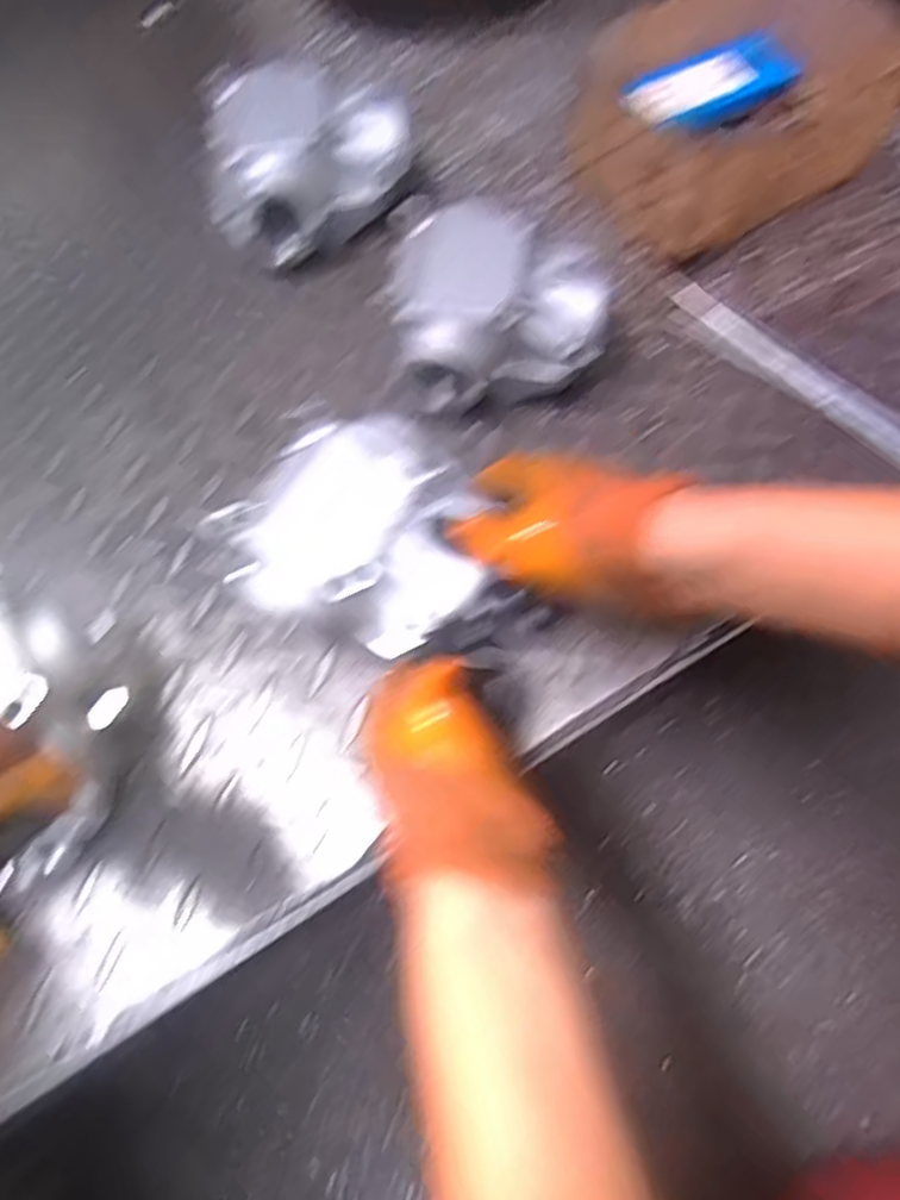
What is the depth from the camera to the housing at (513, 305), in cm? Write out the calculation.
Edges: (390, 305), (611, 305)
True span parallel to the image plane ~ 15.2 cm
Span in pixels = 611 - 390 = 221 px
Focal length ~ 760 px
Distance = focal length * true span / span in pixels = 760 * 15.2 / 221 = 52.3 cm
